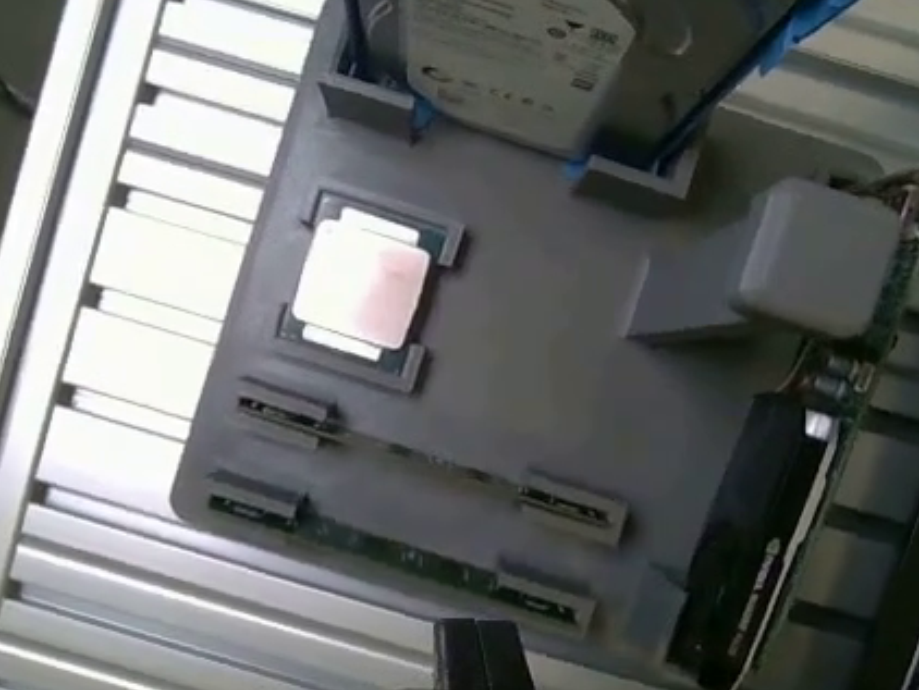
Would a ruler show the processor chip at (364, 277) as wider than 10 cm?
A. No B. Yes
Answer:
A. No
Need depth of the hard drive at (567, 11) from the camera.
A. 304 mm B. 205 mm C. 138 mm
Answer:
B. 205 mm
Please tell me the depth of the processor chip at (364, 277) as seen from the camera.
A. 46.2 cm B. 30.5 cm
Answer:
B. 30.5 cm
